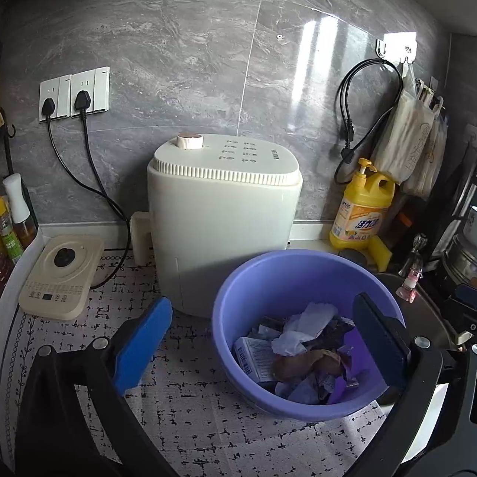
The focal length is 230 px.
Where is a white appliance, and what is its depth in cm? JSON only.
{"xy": [224, 195], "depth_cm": 23.4}
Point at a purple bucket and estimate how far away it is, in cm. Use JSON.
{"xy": [276, 285], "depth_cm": 28.2}
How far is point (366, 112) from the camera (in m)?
0.441
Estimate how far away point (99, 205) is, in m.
0.413
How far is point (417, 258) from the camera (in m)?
0.429
